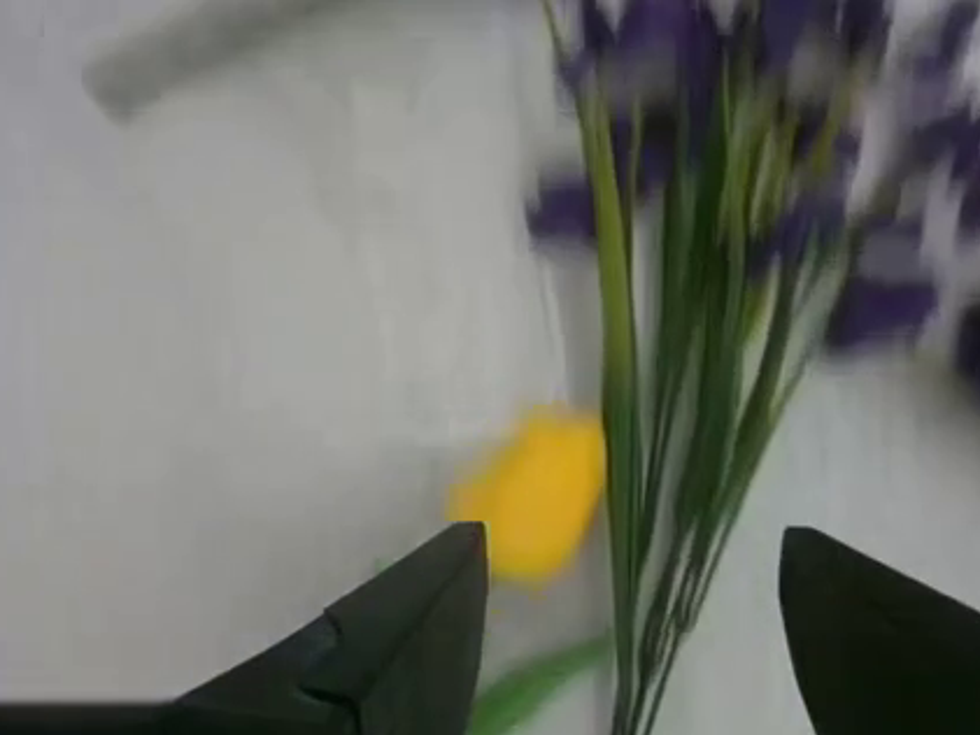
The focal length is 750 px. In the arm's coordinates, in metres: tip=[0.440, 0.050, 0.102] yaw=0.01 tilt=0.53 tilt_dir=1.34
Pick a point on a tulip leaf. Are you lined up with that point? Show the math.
Tulip leaf: at (510, 701)
Going straight down, the gripper lands at: (569, 543)
Error right in the image ≈ -0.012 m
Error up in the image ≈ -0.042 m
Image right, in the arm's axes = (cos(yaw), sin(yaw)) = (cos(0.01), sin(0.01)) = (1.000, 0.010)
Image up, in the arm's axes = (-sin(yaw), cos(yaw)) = (-0.010, 1.000)
Move = error right × image right + error up × image up = -0.012 × (1.000, 0.010) + (-0.042) × (-0.010, 1.000) = (-0.012, -0.042) m
Goal = tip + move = (0.440, 0.050) + (-0.012, -0.042) = (0.428, 0.008) m
Distance to move = √((-0.012)² + (-0.042)²) = 0.044 m
Lined up (within 0.02 m)? 0.044 ≥ 0.02, so no
